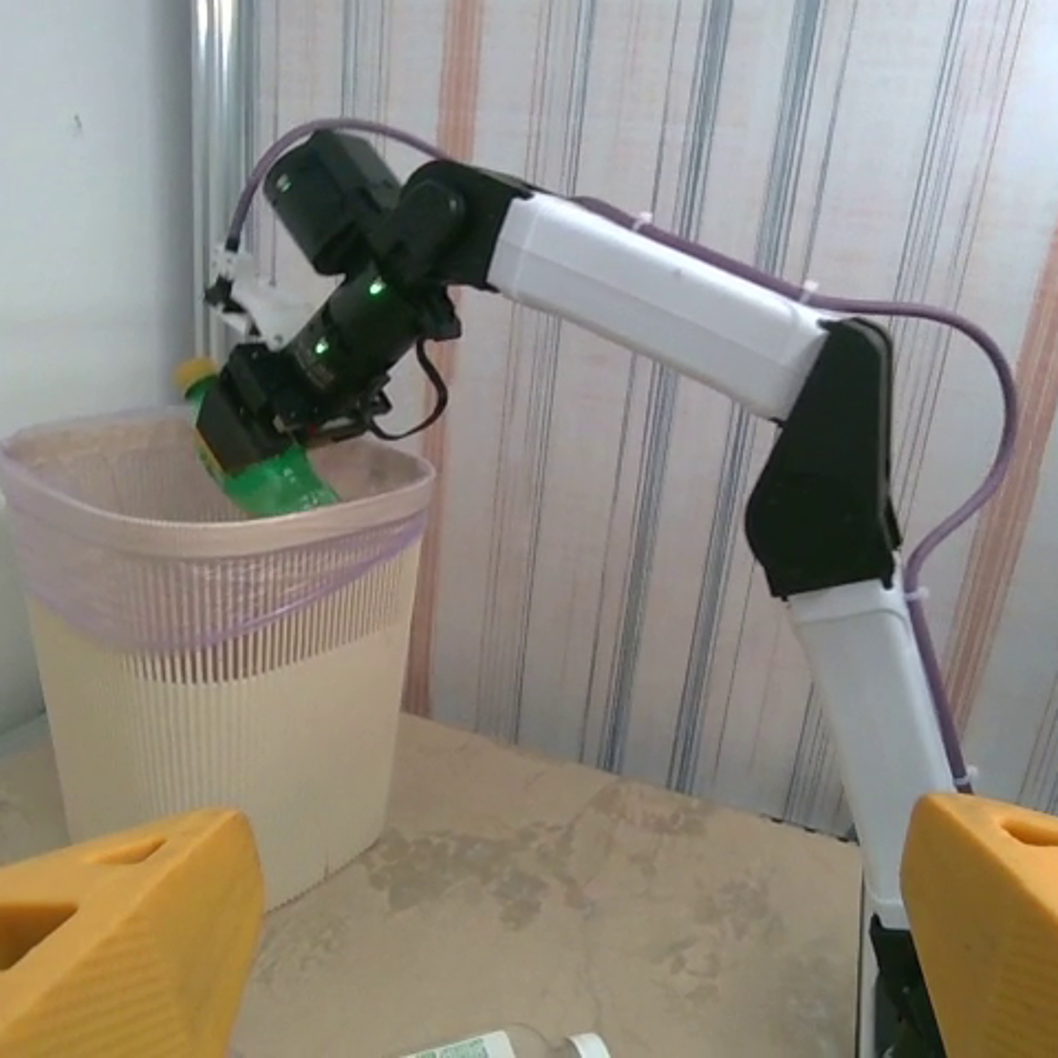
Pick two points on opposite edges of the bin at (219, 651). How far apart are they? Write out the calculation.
Physical size ≈ 24.6 cm
Edge pixels: (31, 631), (402, 683)
Apparent size = √((402 - 31)² + (683 - 631)²) = 375 px
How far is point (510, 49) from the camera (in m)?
0.742
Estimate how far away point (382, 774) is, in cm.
65.7
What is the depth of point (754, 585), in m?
0.790
